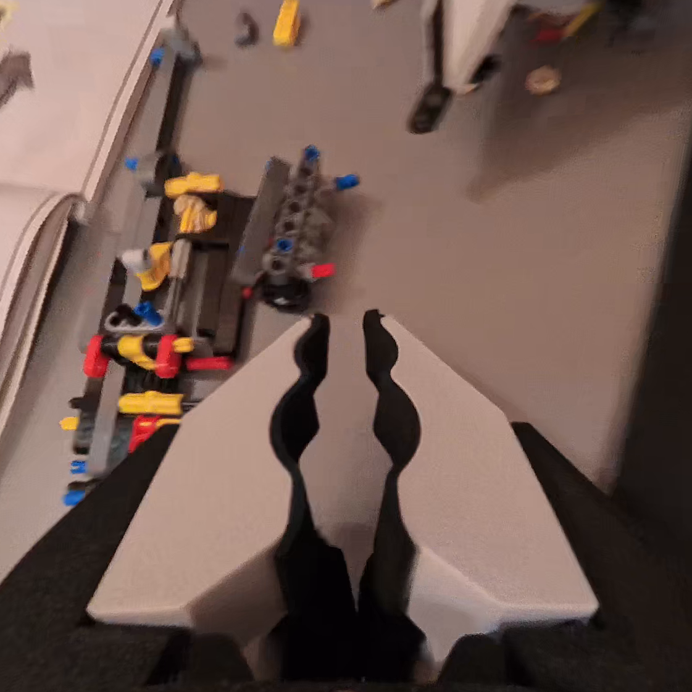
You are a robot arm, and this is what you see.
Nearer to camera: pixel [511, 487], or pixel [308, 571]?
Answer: The nearer to the camera, of pixel [511, 487] and pixel [308, 571], is pixel [511, 487].
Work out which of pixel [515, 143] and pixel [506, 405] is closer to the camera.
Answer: Of pixel [515, 143] and pixel [506, 405], the one in front from the camera's view is pixel [506, 405].
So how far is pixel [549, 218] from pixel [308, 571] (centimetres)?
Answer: Between pixel [549, 218] and pixel [308, 571], the distance is 15.9 cm.
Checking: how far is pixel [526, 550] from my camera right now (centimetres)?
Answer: The estimated depth of pixel [526, 550] from the camera is 7.0 cm.
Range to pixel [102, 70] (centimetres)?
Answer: The estimated depth of pixel [102, 70] from the camera is 25.5 cm.
